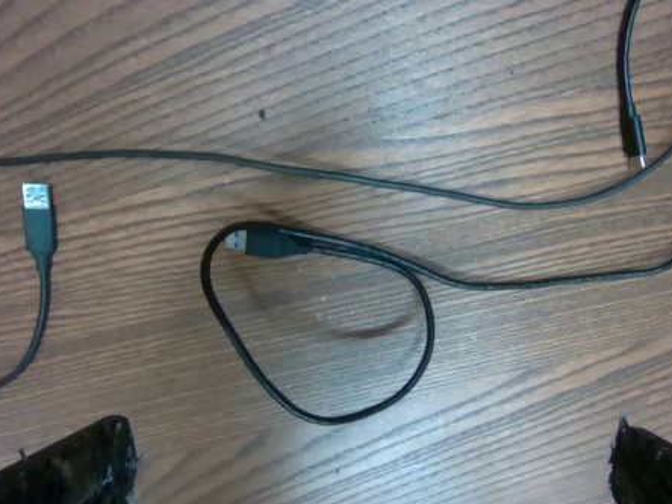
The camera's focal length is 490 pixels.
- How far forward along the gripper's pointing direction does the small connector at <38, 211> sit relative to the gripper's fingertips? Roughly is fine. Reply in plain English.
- Around 183mm forward.
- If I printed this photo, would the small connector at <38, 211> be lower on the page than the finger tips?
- No.
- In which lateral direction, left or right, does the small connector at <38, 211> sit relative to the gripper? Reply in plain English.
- From what I can see, left.
